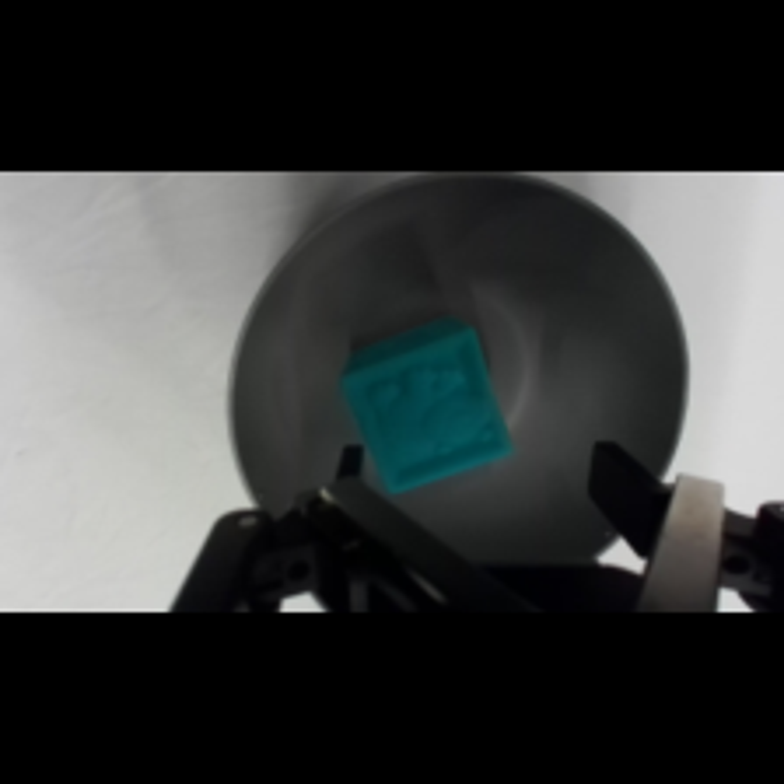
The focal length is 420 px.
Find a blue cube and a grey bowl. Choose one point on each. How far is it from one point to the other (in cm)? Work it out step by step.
Blue cube: at (425, 418), depth ≈ 17.4 cm
Grey bowl: at (281, 334), depth ≈ 17.8 cm
Gap in the image plane ≈ 7.0 cm
Depth gap = 17.8 − 17.4 = 0.4 cm
Straight-line distance = √(gap in the image plane² + depth gap²) = √(7.0² + 0.4²) = 7.0 cm
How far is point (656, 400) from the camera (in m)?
0.172
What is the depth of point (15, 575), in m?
0.236
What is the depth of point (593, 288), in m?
0.176
